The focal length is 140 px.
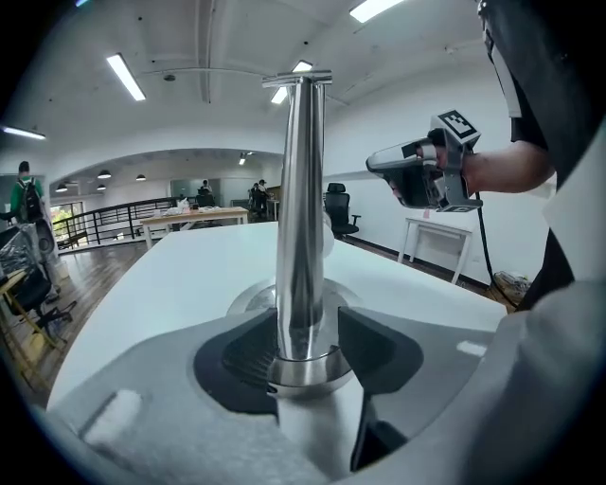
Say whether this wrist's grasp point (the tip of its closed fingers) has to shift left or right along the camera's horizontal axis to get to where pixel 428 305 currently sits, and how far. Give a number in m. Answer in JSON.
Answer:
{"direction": "right", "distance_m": 0.184}

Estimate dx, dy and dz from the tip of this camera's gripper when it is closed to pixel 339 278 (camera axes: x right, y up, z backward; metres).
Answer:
(0.056, -0.023, -0.148)

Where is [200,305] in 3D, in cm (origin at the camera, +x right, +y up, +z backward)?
(-14.9, -9.7, -16.5)

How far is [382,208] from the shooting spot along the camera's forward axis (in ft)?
7.834

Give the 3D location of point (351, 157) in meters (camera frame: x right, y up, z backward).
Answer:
(0.963, 1.655, -2.660)

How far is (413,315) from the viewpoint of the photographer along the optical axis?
155 millimetres

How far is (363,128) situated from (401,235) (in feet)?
7.028

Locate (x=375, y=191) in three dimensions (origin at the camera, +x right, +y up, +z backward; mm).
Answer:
(1311, 854, -2447)

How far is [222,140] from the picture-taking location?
2.817 metres

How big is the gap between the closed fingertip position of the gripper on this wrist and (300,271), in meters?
0.029

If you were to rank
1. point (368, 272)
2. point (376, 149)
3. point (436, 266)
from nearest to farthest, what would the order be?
point (368, 272), point (436, 266), point (376, 149)

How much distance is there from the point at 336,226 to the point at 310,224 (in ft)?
7.309

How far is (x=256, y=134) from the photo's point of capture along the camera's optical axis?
317.5 cm

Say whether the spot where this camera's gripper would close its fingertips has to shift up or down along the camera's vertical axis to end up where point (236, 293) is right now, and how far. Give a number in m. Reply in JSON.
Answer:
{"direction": "down", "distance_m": 0.034}

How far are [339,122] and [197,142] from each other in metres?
3.366

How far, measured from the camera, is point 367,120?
2119mm

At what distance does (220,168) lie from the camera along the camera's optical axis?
200.18 inches

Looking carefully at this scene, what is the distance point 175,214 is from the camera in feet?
4.012

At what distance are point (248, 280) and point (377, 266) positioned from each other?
27.3 cm

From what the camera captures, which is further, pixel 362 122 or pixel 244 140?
pixel 244 140

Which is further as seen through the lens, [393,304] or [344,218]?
[344,218]

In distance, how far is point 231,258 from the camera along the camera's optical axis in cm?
32.7

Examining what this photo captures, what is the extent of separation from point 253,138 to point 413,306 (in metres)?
4.299

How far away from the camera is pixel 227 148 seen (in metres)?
2.944

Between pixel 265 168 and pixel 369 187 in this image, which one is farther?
pixel 265 168

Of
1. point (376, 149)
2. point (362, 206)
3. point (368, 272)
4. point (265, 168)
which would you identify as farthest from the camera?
point (265, 168)

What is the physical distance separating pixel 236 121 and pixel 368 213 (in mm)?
3892
